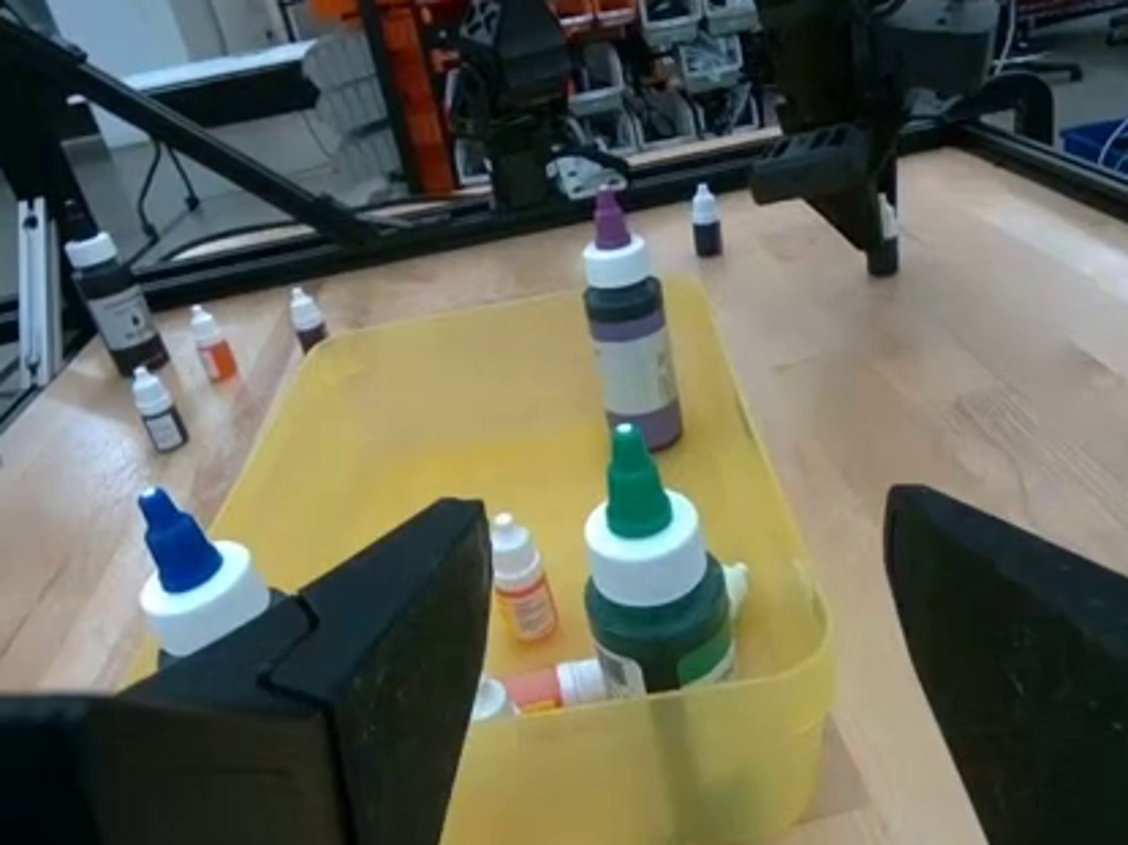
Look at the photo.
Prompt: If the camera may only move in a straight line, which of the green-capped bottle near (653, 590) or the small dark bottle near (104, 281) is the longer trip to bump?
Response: the small dark bottle

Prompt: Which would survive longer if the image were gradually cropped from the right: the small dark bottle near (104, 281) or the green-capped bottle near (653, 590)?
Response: the small dark bottle

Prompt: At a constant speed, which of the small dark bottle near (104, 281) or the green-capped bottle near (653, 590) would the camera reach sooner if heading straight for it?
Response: the green-capped bottle

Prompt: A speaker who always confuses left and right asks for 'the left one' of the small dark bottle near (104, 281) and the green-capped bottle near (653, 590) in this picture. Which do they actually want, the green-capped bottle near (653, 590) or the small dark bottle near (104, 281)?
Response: the green-capped bottle

